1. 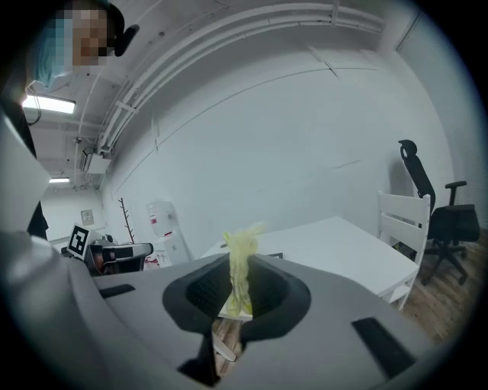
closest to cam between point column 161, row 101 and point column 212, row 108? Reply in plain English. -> Point column 212, row 108 is closer to the camera.
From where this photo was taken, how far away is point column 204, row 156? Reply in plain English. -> I'd say 116.0 centimetres.
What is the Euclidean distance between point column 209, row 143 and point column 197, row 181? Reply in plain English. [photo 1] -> I'd say 43.7 centimetres.
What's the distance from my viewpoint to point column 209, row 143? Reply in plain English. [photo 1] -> 113.0 centimetres, roughly.
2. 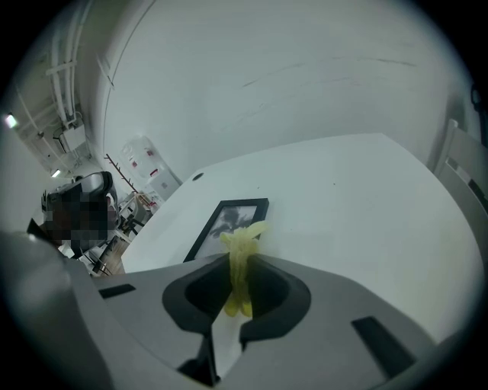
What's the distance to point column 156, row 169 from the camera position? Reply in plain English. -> The depth is 109.5 centimetres.
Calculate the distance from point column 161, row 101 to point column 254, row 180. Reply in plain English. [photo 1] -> Looks like 210.4 centimetres.
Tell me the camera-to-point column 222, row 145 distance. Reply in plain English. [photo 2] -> It's roughly 76.8 centimetres from the lens.
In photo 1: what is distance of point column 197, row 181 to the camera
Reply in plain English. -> Maybe 120.8 centimetres.
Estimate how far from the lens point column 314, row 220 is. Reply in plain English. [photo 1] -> Its depth is about 88.3 centimetres.
